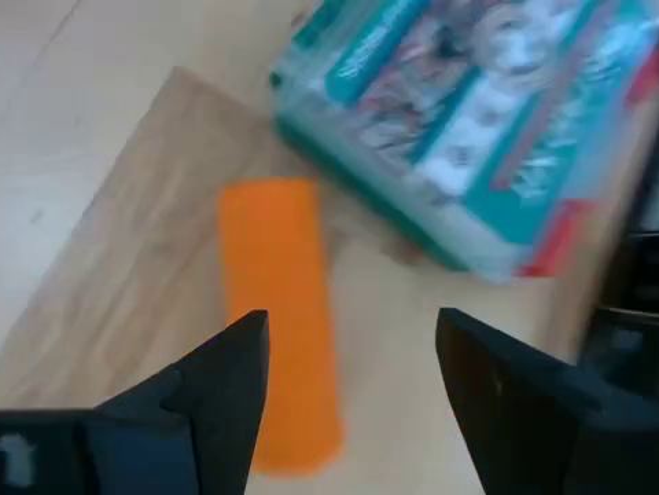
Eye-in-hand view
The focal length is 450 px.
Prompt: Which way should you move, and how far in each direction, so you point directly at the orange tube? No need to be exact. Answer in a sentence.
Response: Correction is 3 cm left and 2 cm up.

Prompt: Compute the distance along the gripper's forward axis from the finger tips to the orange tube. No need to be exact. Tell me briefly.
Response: Roughly 6 cm ahead of the tips.

